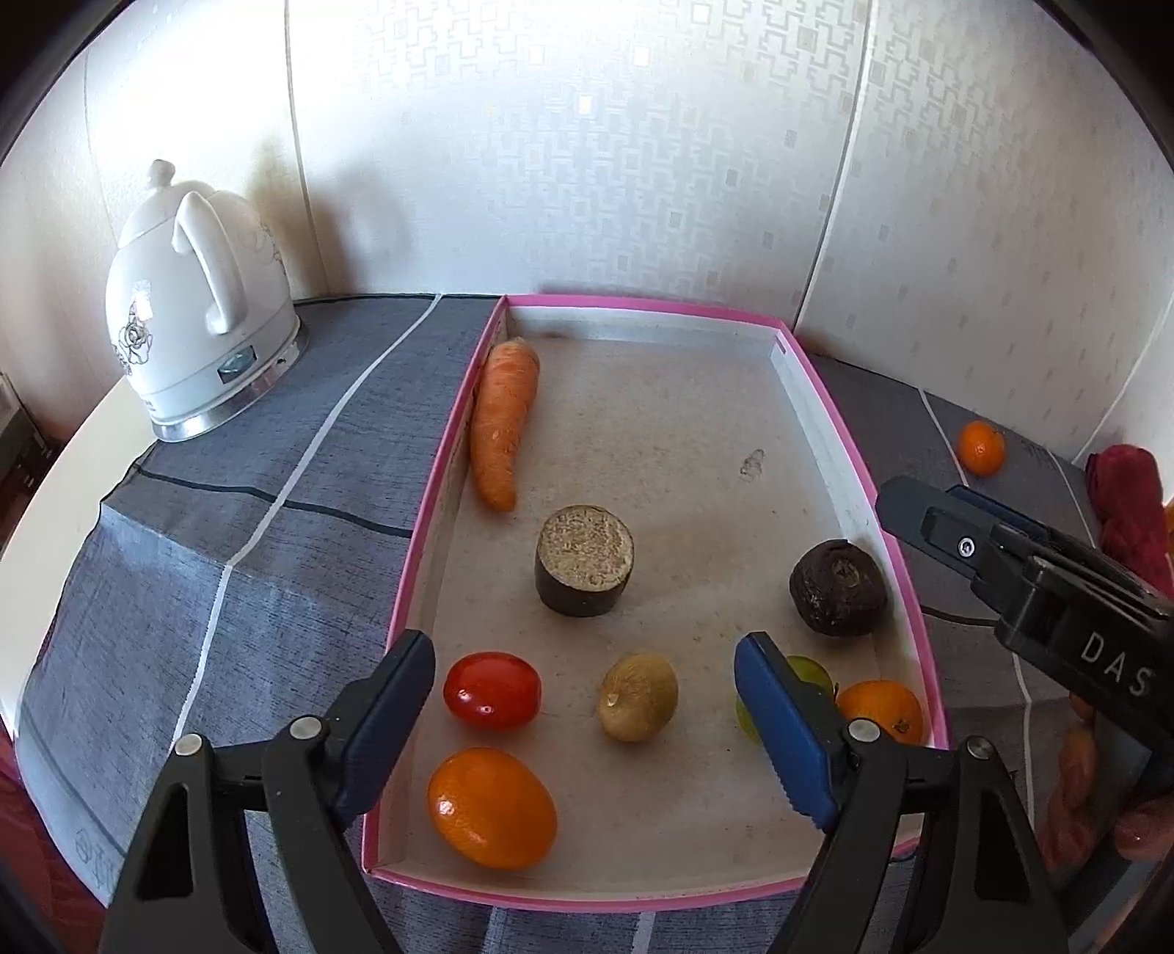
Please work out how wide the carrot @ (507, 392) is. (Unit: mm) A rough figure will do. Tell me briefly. Width-wise, the carrot @ (507, 392) comes in at 24 millimetres.
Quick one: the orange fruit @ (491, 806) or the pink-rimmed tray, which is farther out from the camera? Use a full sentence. Of the pink-rimmed tray and the orange fruit @ (491, 806), the more distant from the viewpoint is the pink-rimmed tray.
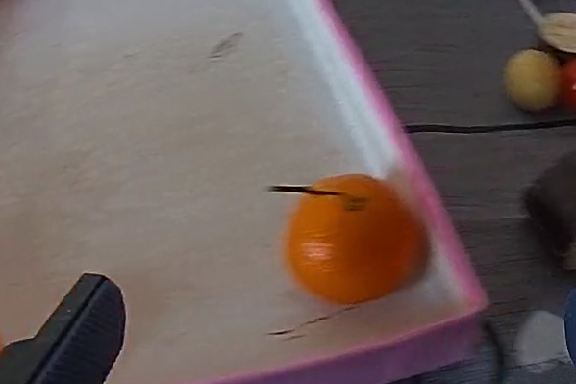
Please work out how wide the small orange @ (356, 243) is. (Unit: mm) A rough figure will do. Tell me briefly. Width-wise, the small orange @ (356, 243) comes in at 38 millimetres.
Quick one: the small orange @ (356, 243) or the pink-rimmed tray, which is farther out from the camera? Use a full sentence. Of the pink-rimmed tray and the small orange @ (356, 243), the more distant from the viewpoint is the pink-rimmed tray.
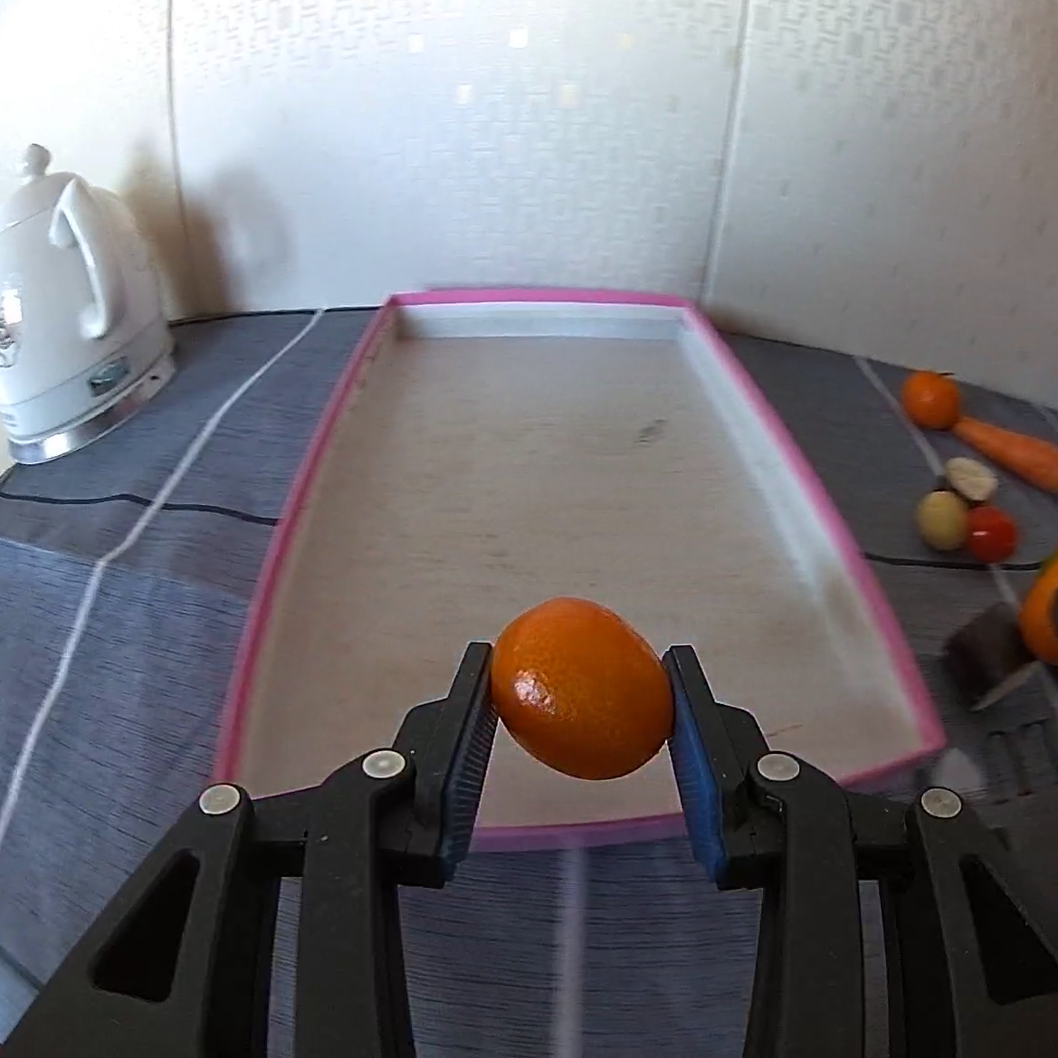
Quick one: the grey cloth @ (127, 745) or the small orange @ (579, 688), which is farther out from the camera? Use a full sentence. Of the small orange @ (579, 688) and the grey cloth @ (127, 745), the more distant from the viewpoint is the grey cloth.
